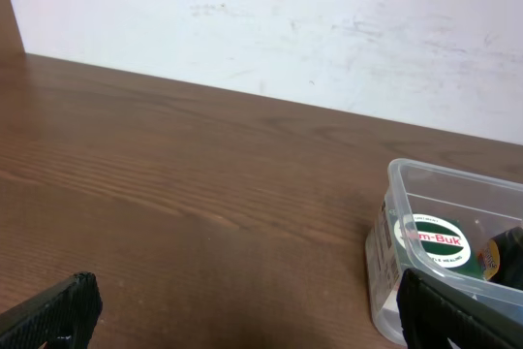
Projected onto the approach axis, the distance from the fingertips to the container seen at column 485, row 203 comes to seven inches.
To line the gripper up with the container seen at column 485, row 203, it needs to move nine inches to the right.
